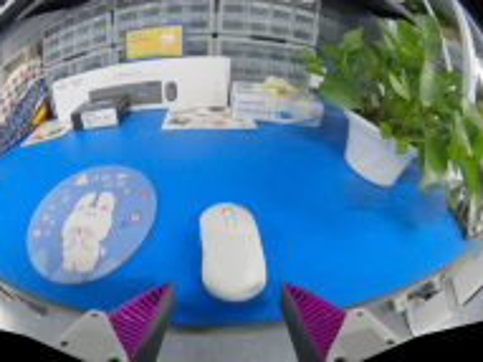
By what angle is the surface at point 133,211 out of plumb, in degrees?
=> about 90 deg
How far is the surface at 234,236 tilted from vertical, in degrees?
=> about 85 deg
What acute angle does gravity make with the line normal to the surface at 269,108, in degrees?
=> about 90 deg
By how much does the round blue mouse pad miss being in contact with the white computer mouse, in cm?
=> about 6.1 cm
